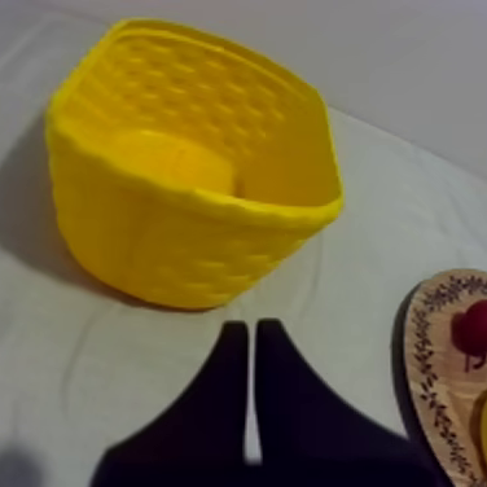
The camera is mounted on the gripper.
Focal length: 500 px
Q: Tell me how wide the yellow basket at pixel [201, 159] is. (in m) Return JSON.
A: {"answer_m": 0.182}
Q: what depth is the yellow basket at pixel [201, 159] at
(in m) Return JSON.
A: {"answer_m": 0.479}
